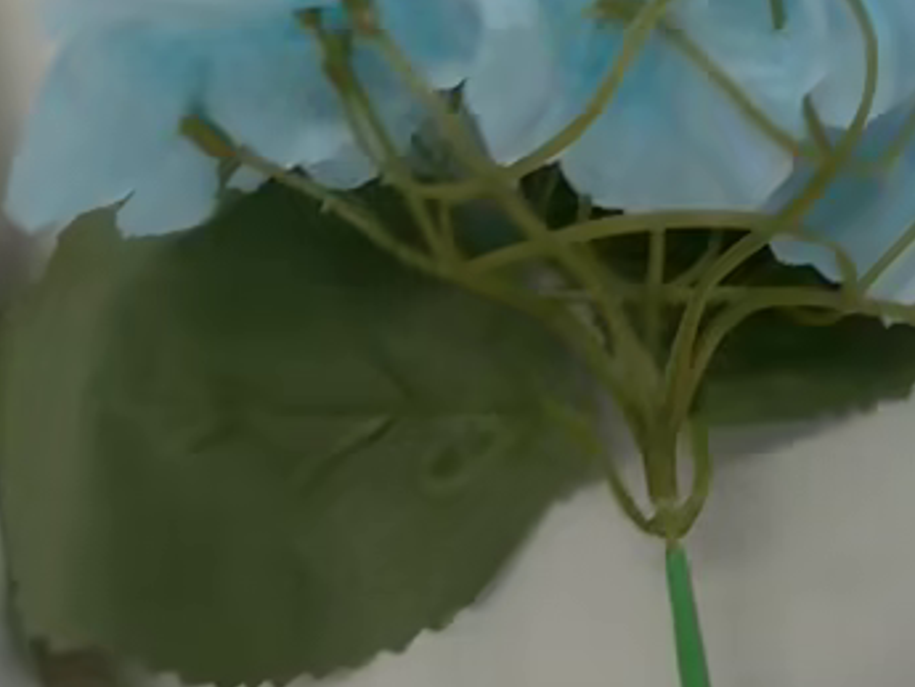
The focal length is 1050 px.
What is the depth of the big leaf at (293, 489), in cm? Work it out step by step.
Real size: about 8.0 cm
Edge pixels: (248, 197), (321, 671)
Apparent size = sqrt((321 - 248)^2 + (671 - 197)^2) = 480 px
Depth = focal length * real size / apparent size = 1050 * 8.0 / 480 = 17.5 cm
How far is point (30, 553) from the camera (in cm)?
16.2
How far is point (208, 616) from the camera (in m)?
0.169
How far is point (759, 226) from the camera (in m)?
0.151
